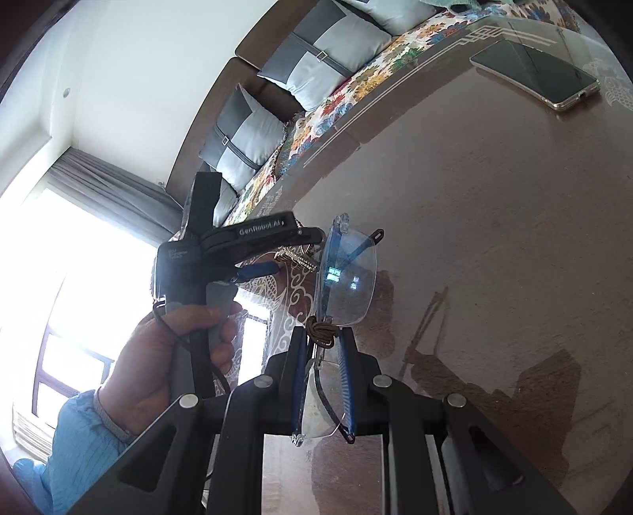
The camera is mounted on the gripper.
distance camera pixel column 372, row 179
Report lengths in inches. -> 9.7 inches
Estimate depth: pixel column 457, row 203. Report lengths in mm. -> 149 millimeters
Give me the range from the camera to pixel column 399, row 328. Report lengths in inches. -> 6.0 inches
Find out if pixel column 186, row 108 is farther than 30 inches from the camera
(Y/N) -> Y
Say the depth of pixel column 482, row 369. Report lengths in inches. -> 3.9 inches
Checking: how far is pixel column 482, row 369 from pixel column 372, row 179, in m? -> 0.213 meters
